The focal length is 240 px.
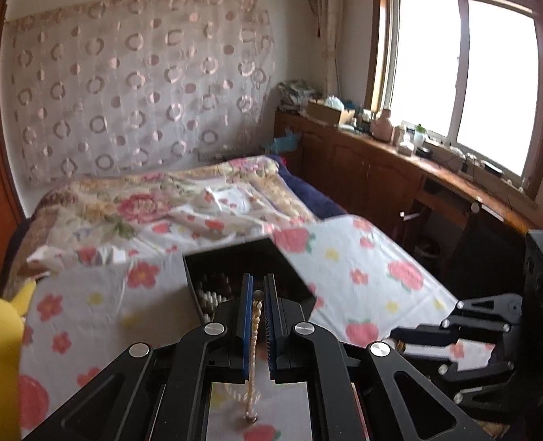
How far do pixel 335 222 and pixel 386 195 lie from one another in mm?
1081

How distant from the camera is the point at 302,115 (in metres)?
1.936

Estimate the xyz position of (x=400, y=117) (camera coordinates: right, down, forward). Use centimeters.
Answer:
(106.0, -83.3, 164.8)

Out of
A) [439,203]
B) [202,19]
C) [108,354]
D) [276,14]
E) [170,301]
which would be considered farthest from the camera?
[276,14]

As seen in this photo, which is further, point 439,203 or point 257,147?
point 257,147

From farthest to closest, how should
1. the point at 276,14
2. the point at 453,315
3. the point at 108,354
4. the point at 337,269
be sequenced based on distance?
1. the point at 276,14
2. the point at 337,269
3. the point at 108,354
4. the point at 453,315

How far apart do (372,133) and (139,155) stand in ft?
6.089

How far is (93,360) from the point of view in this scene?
0.193 meters

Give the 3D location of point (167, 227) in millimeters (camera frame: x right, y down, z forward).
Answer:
(-395, 26, 861)

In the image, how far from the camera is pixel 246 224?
83.2 cm

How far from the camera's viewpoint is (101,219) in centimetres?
83.6

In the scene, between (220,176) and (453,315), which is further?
(220,176)

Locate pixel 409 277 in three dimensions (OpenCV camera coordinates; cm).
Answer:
(25.4, 10.3, 38.4)

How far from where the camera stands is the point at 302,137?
1.949 meters

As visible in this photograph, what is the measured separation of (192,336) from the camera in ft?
0.236

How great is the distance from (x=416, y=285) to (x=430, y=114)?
1.692m

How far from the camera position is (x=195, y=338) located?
0.233 ft

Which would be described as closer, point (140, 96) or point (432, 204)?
point (432, 204)

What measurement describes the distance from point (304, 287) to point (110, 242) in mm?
780

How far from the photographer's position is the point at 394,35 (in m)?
1.371

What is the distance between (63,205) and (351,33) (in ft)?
8.001

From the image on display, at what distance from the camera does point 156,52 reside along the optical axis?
4.467ft

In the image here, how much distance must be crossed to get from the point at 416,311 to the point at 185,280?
36.4cm
